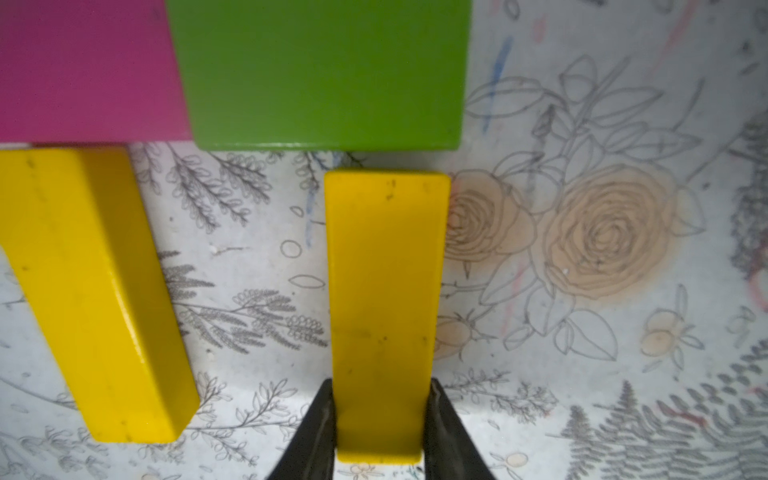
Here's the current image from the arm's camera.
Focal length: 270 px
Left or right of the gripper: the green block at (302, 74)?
Left.
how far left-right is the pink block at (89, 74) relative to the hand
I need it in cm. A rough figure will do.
Left: 6 cm.
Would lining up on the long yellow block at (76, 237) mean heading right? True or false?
False.
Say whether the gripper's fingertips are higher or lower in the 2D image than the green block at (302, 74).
Lower.
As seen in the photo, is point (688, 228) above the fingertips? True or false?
True.
